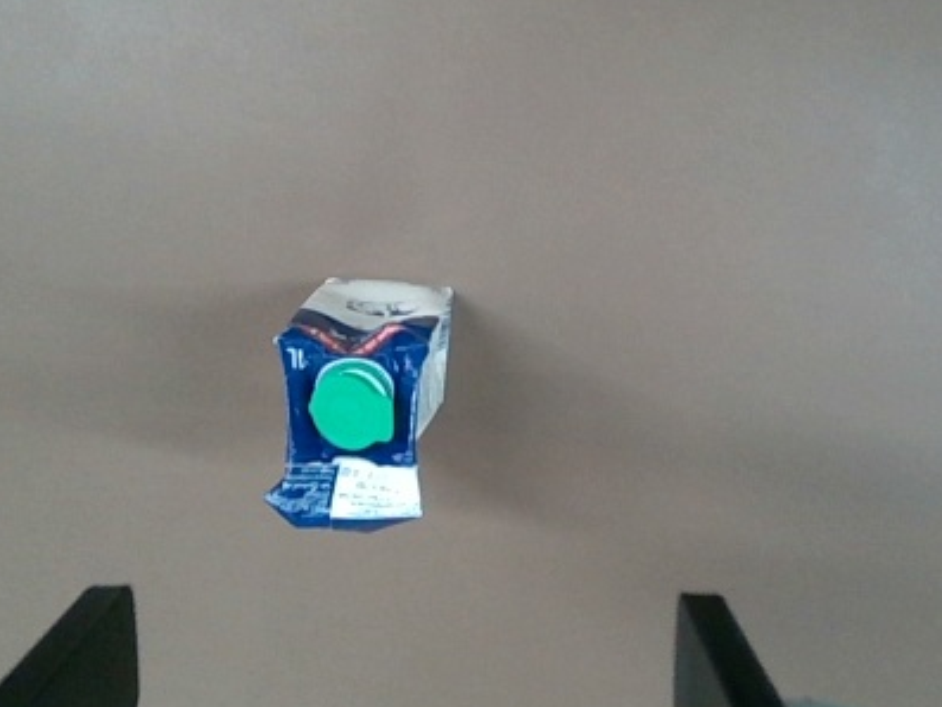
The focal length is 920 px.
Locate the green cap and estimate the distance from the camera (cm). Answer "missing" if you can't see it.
(354, 406), 33.5 cm
